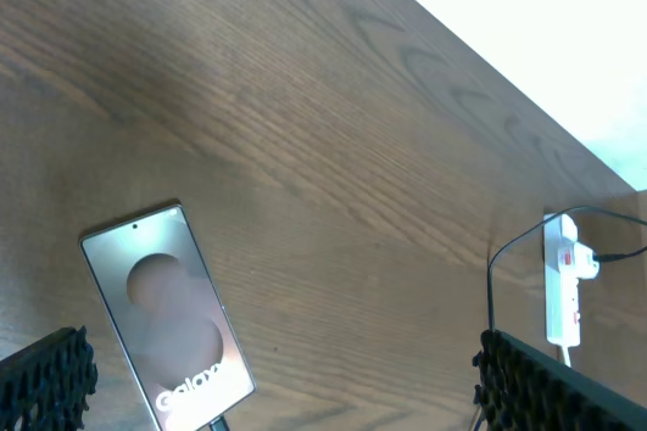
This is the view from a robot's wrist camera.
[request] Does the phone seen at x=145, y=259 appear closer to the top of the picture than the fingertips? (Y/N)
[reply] Y
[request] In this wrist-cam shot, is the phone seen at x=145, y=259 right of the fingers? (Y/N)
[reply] N
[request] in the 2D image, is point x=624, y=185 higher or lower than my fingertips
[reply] higher
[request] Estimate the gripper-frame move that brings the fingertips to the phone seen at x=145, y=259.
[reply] left 10.9 cm; down 8.8 cm; forward 17.6 cm
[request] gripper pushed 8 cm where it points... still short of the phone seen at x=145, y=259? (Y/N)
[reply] Y
